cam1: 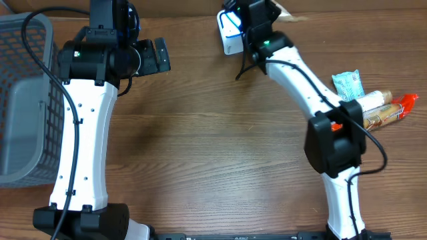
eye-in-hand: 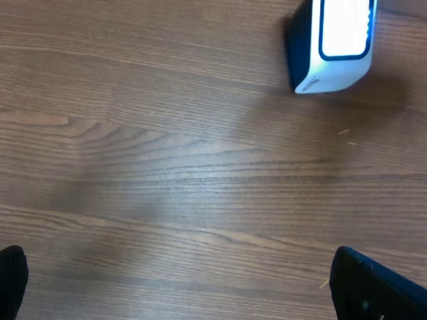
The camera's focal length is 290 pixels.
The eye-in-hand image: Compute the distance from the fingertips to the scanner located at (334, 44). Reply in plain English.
The scanner located at (334, 44) sits 38.3 centimetres from the gripper's fingertips.
